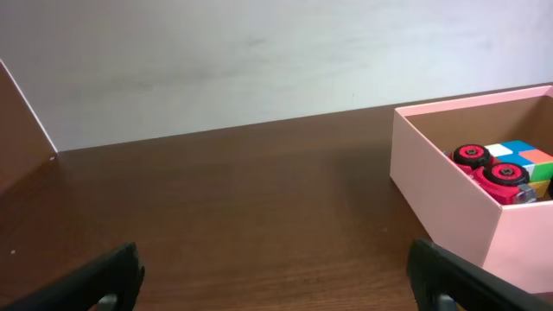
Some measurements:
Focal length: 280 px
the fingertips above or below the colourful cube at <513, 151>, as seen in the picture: below
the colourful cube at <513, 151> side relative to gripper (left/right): right
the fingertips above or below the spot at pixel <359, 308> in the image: above
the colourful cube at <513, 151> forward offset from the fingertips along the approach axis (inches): 9
